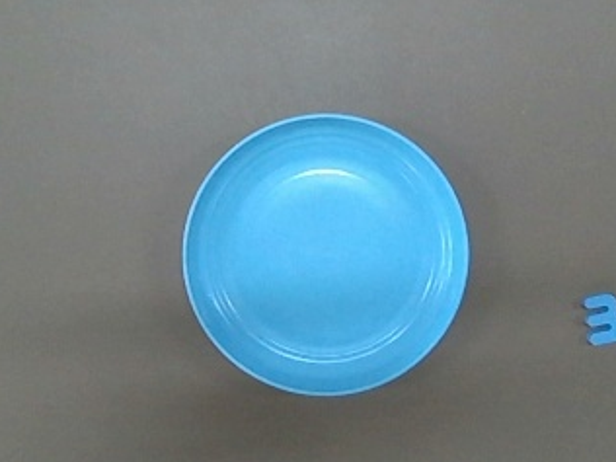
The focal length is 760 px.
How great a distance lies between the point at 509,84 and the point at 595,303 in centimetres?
17.2

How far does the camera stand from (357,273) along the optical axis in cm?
54.7

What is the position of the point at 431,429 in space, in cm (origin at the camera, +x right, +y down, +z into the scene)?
(9.2, 14.8, 56.8)

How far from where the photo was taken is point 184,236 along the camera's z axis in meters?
0.521

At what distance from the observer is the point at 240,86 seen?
1.764ft

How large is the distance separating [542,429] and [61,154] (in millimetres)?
409

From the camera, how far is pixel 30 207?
0.548 m

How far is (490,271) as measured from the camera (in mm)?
555

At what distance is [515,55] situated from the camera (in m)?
0.536

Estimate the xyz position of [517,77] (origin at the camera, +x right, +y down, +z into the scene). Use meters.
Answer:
(0.150, -0.111, 0.538)

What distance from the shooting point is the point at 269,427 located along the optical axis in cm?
56.8

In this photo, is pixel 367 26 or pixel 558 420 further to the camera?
pixel 558 420

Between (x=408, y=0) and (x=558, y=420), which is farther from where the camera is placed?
(x=558, y=420)

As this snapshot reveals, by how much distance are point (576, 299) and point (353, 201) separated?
0.180 meters

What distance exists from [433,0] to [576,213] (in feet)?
0.608

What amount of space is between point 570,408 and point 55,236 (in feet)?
1.317

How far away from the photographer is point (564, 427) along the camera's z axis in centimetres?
56.9

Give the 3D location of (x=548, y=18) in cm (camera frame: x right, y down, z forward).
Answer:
(17.2, -15.2, 53.3)

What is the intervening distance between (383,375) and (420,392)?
0.145 ft

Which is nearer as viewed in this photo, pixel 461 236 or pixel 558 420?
pixel 461 236

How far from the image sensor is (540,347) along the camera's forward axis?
0.561 m
